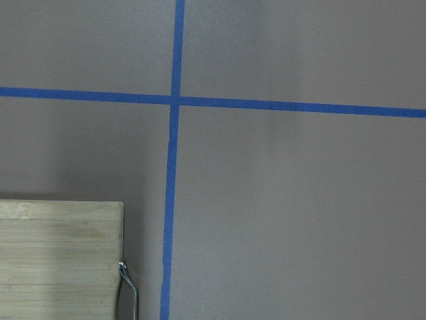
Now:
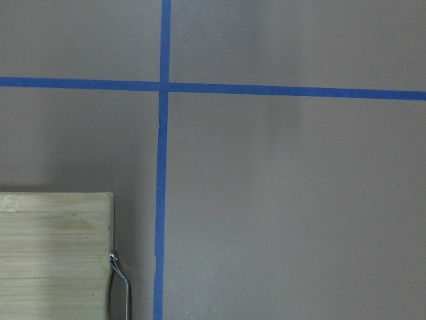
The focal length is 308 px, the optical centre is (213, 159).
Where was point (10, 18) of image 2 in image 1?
[28, 31]
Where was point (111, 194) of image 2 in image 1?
[122, 203]
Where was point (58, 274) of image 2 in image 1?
[69, 281]
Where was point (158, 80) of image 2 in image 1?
[169, 94]
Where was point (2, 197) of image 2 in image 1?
[16, 205]
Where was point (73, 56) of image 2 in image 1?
[88, 69]
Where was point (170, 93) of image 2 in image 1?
[180, 107]
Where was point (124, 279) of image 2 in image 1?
[133, 287]
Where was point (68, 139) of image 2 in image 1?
[81, 149]
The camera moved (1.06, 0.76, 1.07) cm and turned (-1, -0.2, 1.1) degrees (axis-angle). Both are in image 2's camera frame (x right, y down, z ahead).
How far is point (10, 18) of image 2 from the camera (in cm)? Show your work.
In image 1: (28, 31)
Lens distortion: small
With the camera's turn undone = (28, 31) rotated by (1, 0.2, -1.1) degrees = (26, 29)
Parallax in x = 26 - 10 = 16 px
Pixels from centre = 26 - 213 = -187 px
Depth = (focal length * move right - pixels from centre * move ahead) / parallax = (308 * 1.06 - (-187) * 1.07) / 16 = (326.48 - (-200.09)) / 16 = 526.57 / 16 = 32.9 cm
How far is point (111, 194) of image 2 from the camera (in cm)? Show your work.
In image 1: (122, 203)
Lens distortion: small
With the camera's turn undone = (122, 203) rotated by (1, 0.2, -1.1) degrees = (124, 199)
Parallax in x = 124 - 111 = 13 px
Pixels from centre = 124 - 213 = -89 px
Depth = (focal length * move right - pixels from centre * move ahead) / parallax = (308 * 1.06 - (-89) * 1.07) / 13 = (326.48 - (-95.23)) / 13 = 421.71 / 13 = 32.4 cm
